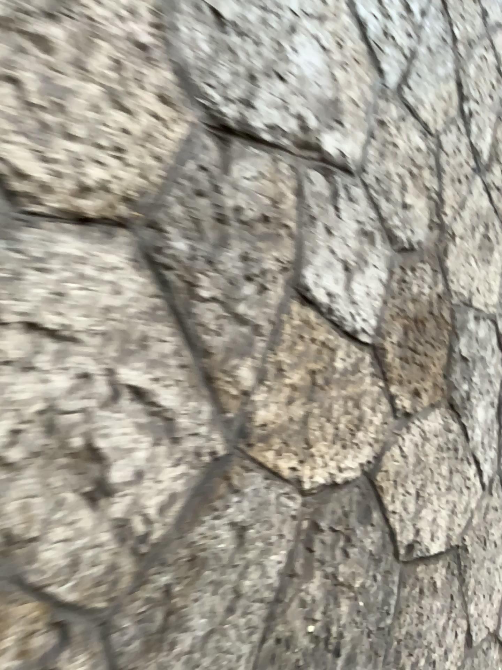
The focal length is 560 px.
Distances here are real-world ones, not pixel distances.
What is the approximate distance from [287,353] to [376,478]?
44 centimetres

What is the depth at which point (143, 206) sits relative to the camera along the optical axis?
790 mm

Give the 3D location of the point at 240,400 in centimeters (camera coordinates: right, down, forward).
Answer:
(-2, 12, 93)

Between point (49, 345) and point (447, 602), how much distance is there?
1357mm

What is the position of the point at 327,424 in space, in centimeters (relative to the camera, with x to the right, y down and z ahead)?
(15, 19, 110)

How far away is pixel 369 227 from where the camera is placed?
1.23m

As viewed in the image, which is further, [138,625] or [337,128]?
[337,128]

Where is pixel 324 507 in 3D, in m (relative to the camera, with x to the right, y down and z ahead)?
(0.15, 0.36, 1.12)

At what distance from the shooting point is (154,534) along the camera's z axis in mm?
795

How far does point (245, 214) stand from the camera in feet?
3.07

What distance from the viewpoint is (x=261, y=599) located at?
97cm

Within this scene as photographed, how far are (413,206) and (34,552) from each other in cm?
112

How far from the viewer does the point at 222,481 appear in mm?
892

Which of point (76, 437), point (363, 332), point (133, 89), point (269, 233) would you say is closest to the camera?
point (76, 437)

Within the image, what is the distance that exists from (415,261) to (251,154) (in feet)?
2.01

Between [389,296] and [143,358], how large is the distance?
0.70 meters

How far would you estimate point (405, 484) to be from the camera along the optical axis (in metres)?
1.36

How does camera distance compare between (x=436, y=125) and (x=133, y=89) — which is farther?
(x=436, y=125)

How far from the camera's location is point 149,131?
79cm

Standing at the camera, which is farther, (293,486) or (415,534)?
(415,534)

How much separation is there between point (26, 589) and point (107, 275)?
1.30ft

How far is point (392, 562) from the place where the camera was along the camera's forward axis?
1.31 meters

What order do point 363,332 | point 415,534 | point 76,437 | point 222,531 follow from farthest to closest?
point 415,534
point 363,332
point 222,531
point 76,437
